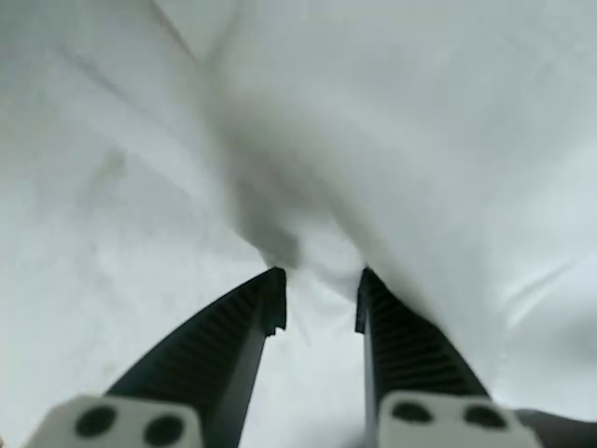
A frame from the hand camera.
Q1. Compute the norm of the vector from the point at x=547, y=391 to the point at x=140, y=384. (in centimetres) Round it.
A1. 13 centimetres

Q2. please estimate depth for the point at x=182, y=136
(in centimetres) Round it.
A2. 11 centimetres

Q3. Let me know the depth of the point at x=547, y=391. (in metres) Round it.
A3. 0.14 metres

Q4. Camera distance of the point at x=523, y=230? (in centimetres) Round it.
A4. 11 centimetres

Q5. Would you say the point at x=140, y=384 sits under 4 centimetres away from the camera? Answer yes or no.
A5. No

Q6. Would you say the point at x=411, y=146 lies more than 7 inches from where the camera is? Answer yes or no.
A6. No

